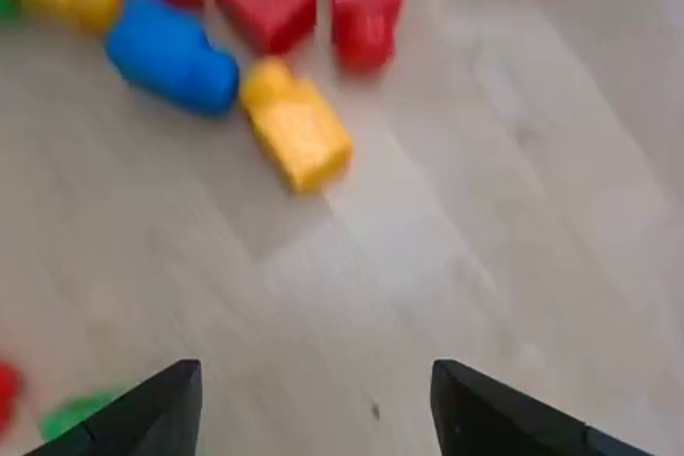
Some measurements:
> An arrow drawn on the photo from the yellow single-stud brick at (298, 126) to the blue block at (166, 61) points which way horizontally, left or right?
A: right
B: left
B: left
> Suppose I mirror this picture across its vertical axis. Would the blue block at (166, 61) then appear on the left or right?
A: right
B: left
A: right
